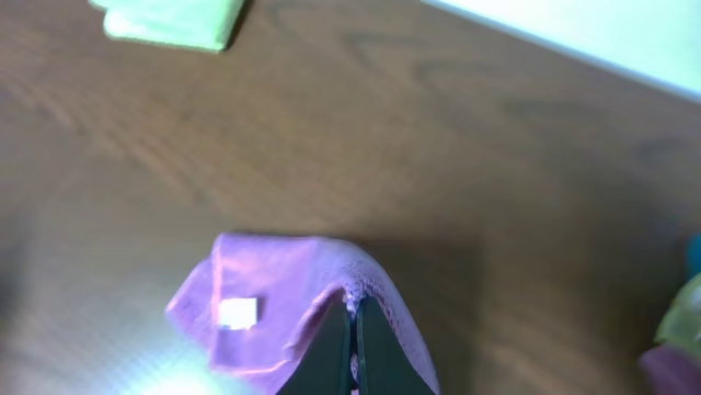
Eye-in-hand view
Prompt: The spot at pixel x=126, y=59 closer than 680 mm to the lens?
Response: Yes

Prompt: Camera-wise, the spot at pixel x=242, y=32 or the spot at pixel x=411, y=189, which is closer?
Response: The spot at pixel x=411, y=189

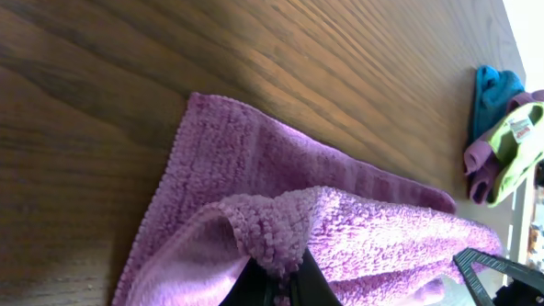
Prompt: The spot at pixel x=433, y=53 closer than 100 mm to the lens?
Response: No

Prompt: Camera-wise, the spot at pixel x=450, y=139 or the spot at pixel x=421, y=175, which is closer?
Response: The spot at pixel x=421, y=175

